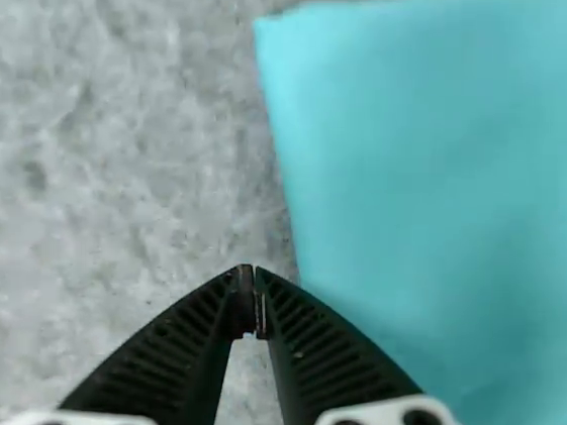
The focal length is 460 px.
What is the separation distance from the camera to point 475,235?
0.15m

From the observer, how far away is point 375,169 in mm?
142

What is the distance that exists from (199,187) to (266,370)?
7.1 centimetres

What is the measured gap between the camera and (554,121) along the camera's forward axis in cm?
14.3

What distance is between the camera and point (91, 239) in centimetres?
15.9

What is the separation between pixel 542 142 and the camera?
14.4cm

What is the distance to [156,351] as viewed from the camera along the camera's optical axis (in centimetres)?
9.3

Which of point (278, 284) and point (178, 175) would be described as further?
point (178, 175)

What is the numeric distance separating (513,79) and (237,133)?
89mm

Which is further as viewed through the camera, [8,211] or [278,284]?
[8,211]

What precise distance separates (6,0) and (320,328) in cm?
14.3

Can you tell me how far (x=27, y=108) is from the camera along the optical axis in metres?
0.15

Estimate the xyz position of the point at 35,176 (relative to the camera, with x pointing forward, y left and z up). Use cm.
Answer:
(15.5, 8.4, 1.2)

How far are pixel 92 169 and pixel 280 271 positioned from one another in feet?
0.24

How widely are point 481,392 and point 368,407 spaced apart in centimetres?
9.2

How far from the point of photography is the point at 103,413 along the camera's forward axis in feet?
0.25

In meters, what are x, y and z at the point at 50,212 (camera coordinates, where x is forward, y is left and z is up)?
(0.157, 0.080, 0.000)

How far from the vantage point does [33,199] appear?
15.6 centimetres

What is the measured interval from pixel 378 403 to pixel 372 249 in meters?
0.07

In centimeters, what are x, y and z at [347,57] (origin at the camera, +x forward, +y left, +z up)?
(13.7, -1.9, 4.6)
